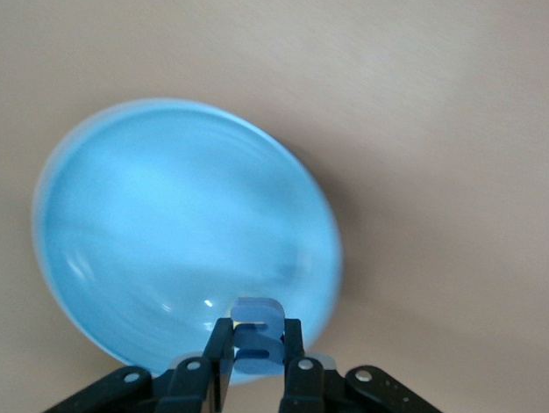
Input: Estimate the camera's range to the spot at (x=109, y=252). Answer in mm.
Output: Approximately 244 mm
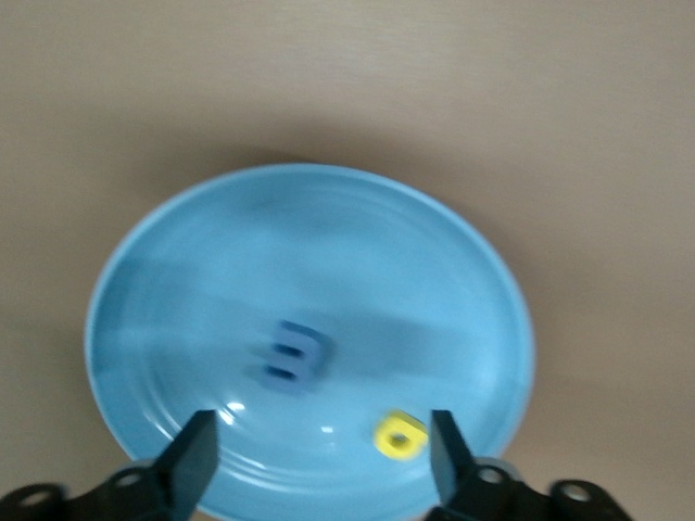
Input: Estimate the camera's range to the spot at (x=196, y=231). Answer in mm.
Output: Approximately 180 mm
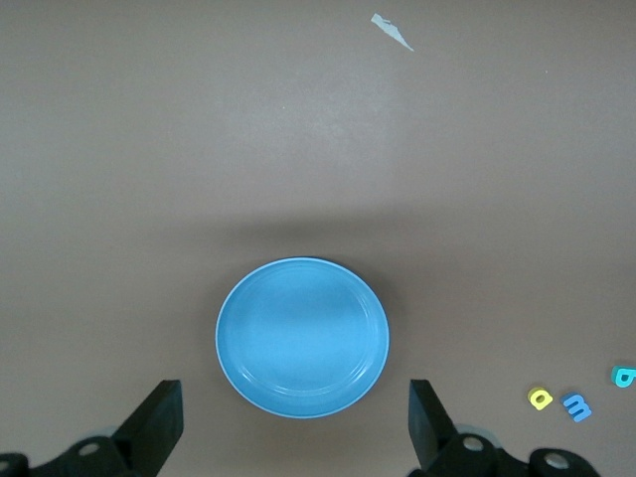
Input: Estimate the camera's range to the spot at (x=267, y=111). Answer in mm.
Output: Approximately 412 mm
